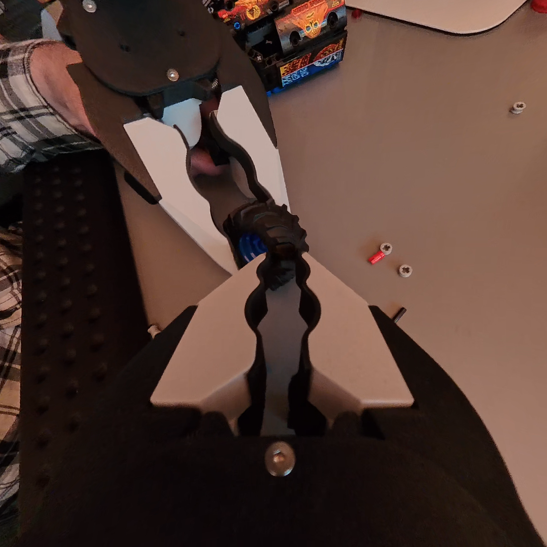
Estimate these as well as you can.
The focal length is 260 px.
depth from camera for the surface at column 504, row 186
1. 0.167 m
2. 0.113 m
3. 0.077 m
1
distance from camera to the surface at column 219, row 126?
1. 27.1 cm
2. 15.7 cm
2
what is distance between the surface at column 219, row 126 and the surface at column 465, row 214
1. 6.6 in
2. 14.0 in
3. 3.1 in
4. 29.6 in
1
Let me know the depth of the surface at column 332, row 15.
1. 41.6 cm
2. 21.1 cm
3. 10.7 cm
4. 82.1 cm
2
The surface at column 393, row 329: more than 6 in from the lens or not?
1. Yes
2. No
2
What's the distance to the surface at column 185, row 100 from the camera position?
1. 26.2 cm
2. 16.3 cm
2
